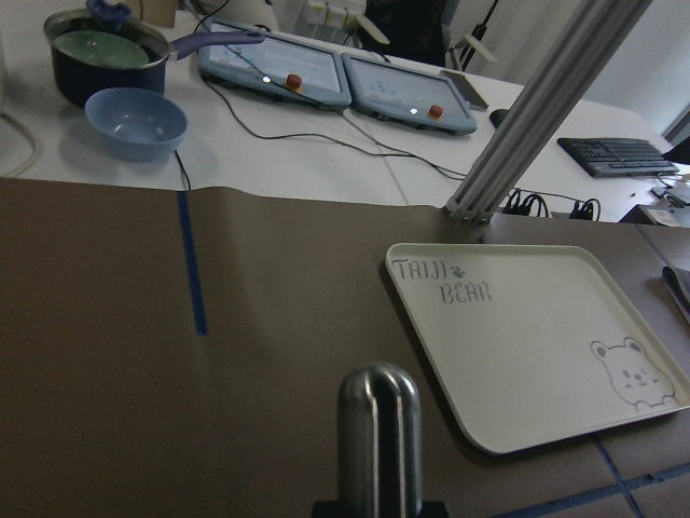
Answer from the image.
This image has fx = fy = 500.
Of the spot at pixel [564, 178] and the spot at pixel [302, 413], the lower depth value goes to the spot at pixel [302, 413].
